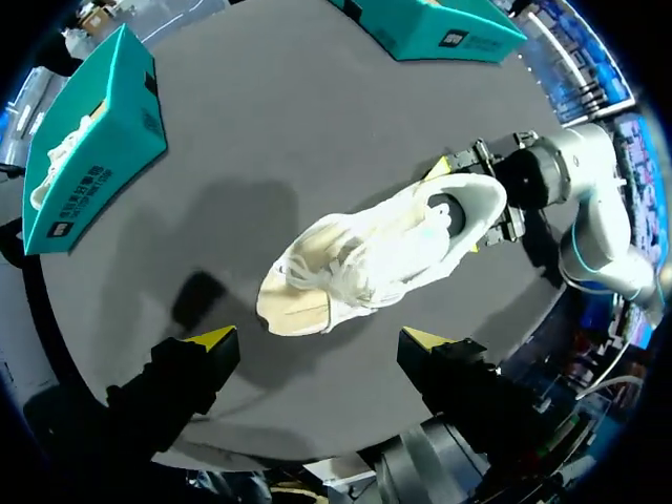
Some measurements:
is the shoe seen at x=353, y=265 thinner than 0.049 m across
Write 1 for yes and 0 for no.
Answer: 0
